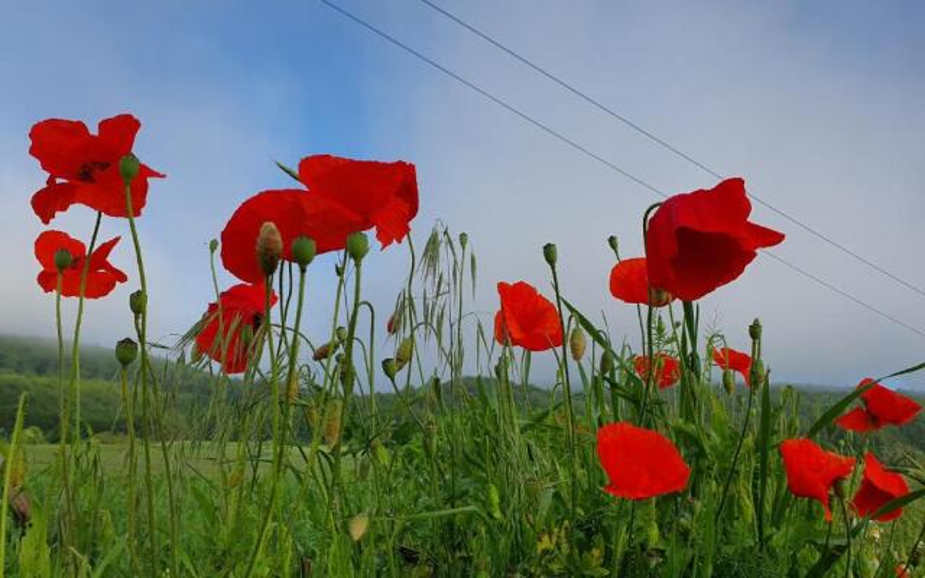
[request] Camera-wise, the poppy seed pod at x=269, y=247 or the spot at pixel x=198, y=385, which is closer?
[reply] The poppy seed pod at x=269, y=247 is the nearer one.
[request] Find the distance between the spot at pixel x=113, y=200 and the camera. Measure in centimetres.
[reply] It's about 62.4 cm away.
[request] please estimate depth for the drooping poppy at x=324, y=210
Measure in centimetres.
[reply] Approximately 51.1 cm.
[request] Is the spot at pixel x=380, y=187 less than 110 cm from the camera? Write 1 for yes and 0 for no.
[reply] 1
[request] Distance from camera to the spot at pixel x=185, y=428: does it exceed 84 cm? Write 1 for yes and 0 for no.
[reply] 0
